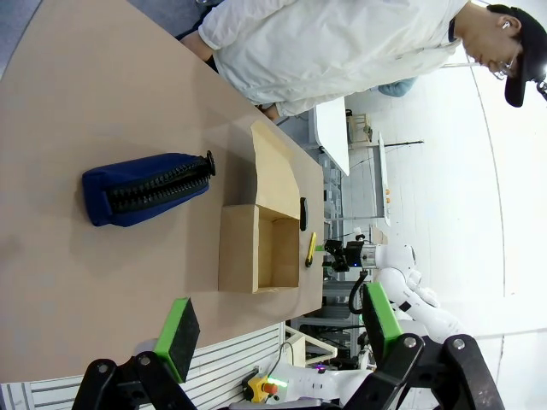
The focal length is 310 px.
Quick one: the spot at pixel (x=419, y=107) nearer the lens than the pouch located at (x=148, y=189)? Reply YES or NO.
NO
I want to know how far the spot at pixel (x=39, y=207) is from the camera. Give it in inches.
About 12.0 inches
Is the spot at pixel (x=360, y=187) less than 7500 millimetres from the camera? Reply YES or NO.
YES
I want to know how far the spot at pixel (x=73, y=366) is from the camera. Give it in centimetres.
About 31.3 centimetres
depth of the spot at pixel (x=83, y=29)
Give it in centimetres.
About 34.2 centimetres
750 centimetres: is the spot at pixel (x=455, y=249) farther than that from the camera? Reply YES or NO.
NO
